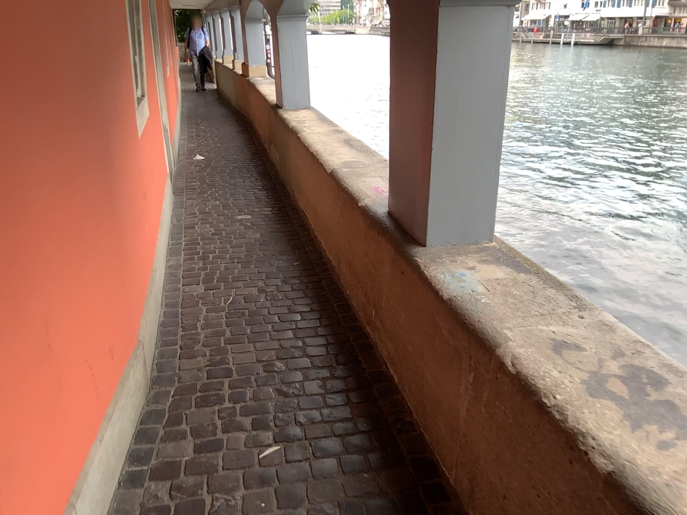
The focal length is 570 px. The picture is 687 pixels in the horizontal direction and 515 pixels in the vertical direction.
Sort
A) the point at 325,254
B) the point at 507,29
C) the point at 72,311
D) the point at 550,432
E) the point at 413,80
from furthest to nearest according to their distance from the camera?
the point at 325,254 → the point at 413,80 → the point at 507,29 → the point at 72,311 → the point at 550,432

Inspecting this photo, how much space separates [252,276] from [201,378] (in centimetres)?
110

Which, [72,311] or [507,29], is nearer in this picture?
[72,311]

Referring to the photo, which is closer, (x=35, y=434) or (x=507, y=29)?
(x=35, y=434)

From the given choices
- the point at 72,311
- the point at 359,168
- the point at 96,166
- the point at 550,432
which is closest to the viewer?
the point at 550,432

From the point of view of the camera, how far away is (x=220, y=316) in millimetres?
2891

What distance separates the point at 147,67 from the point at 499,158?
2372 millimetres

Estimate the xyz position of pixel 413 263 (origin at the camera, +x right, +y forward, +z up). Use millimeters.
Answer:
(273, 2061, -18)

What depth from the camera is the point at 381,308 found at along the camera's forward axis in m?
2.48

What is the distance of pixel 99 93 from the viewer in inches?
72.4

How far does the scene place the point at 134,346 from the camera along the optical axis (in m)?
2.15

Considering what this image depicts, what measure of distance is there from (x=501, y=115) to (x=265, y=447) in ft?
4.72

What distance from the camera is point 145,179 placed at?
9.30 ft

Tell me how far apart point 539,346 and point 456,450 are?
0.48 meters

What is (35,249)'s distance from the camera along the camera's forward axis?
1.31 meters

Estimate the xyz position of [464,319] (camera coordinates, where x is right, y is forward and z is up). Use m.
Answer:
(0.37, 1.66, -0.18)

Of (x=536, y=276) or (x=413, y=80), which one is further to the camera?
(x=413, y=80)

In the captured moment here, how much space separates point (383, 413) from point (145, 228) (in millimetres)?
1415

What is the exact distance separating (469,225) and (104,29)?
147 cm

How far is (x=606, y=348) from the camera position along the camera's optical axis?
58.5 inches

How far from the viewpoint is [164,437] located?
2027mm

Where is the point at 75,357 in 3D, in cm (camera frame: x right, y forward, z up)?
(-71, 154, -27)

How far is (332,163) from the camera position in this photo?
3.43 metres
